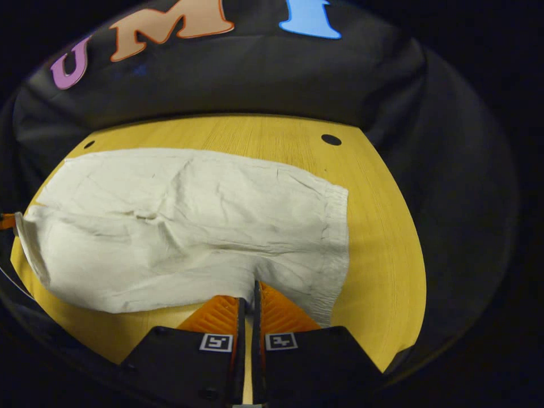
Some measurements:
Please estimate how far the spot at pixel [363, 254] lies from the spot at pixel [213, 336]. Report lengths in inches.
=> 9.9
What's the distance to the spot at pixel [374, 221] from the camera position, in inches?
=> 11.5
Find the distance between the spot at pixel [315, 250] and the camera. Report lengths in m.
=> 0.226
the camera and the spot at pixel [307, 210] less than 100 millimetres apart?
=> nope
